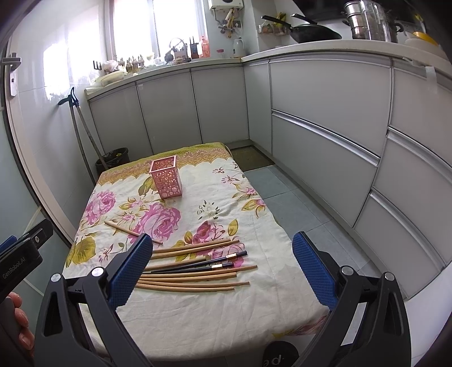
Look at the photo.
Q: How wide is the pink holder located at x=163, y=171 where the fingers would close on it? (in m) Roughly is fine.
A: 0.08 m
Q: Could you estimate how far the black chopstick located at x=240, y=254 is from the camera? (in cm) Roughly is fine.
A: 32 cm
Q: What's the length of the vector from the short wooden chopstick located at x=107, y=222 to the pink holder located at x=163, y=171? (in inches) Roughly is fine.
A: 9 in
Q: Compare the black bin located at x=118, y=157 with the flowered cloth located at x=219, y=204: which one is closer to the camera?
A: the flowered cloth
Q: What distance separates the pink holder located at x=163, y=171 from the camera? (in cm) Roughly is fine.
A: 46 cm
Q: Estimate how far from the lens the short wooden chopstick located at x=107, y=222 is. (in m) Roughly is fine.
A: 0.44 m
